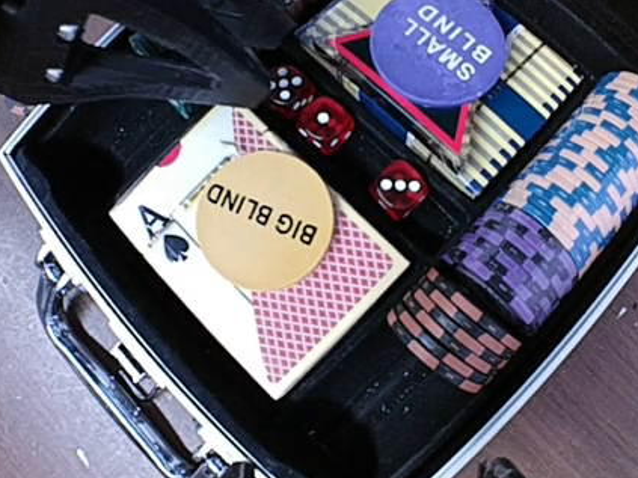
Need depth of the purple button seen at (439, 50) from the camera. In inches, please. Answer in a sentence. The depth of the purple button seen at (439, 50) is 6.5in.
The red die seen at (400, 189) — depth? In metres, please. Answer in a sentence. In camera coordinates, the red die seen at (400, 189) has a depth of 0.175m.
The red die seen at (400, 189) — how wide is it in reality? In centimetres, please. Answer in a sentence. For the red die seen at (400, 189), the width is 1.7cm.
